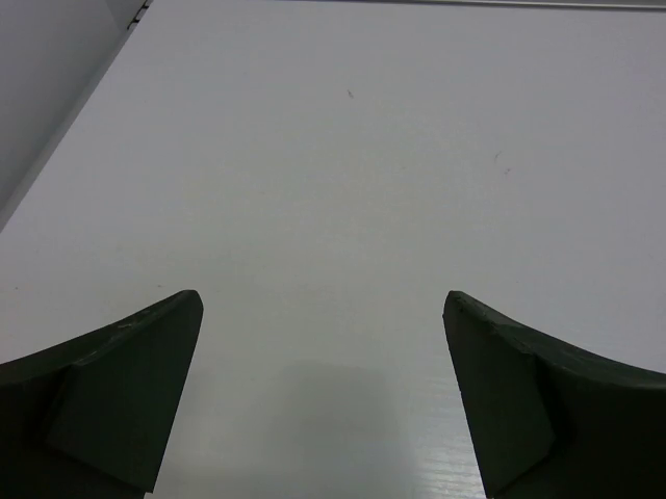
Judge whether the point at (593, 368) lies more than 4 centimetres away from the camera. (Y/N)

Y.

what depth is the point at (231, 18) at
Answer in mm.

427

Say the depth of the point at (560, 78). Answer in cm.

34.7

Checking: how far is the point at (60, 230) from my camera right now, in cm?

28.1

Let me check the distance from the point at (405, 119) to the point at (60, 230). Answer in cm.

26.9

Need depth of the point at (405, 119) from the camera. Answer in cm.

32.7

